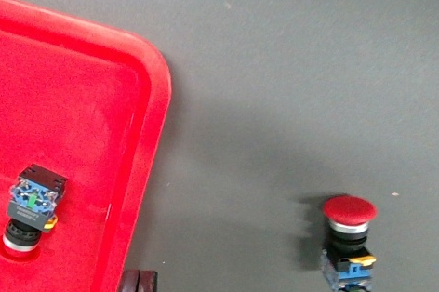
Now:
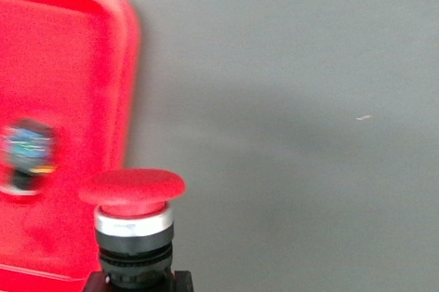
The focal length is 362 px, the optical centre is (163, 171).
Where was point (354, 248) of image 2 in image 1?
out of view
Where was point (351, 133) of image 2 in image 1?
[383, 206]
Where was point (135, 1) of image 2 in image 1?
[177, 58]
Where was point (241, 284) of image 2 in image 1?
out of view
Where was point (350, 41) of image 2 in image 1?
[392, 117]
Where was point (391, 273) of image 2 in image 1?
out of view
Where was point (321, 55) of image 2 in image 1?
[362, 128]
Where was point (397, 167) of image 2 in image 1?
[426, 243]
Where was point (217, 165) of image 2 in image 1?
[242, 228]
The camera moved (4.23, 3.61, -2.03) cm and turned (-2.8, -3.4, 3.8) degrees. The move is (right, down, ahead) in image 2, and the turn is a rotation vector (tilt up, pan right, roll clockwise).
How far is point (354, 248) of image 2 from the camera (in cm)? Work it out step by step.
Same point in image 1: out of view, so can't triangulate
Depth by eye: about 36.9 cm
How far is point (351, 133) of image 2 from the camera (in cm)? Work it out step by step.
Same point in image 1: (383, 206)
Lens distortion: small
Corrected for the turn = (383, 206) rotated by (2.8, 3.4, -3.8) degrees = (414, 173)
Disparity in x = 414 - 351 = 63 px
Pixels from centre = 414 - 163 = 251 px
Depth = (focal length * move right - pixels from centre * move ahead) / disparity = (362 * 4.23 - 251 * (-2.03)) / 63 = (1531.26 - (-509.53)) / 63 = 2040.79 / 63 = 32.4 cm
